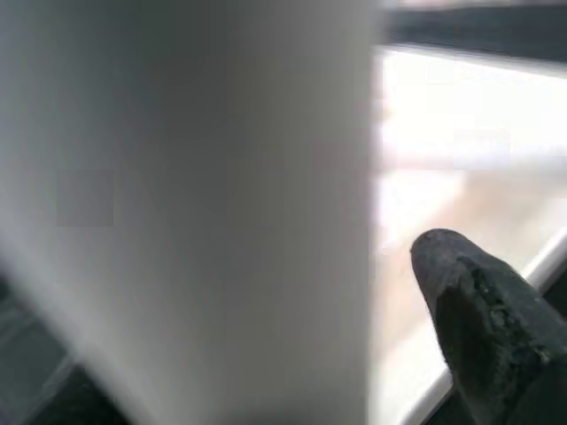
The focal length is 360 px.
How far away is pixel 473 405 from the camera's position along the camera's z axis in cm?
6.6

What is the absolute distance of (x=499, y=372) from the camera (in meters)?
0.062

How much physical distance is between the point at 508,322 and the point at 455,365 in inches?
0.56

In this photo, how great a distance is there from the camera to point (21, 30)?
86 millimetres

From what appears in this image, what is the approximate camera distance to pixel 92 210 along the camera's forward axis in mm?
70

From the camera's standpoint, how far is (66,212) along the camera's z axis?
0.228 ft

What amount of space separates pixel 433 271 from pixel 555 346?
30 mm

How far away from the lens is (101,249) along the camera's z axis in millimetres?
76

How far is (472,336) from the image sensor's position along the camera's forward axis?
68 millimetres

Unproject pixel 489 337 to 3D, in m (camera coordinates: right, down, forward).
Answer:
(0.038, 0.024, 0.065)

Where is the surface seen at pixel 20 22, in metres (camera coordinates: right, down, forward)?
(-0.049, -0.035, 0.067)

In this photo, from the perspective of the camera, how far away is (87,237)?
2.84 inches

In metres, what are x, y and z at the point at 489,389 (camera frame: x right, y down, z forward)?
(0.037, 0.033, 0.063)

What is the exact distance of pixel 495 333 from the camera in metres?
0.064

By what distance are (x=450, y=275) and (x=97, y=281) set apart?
0.077 metres
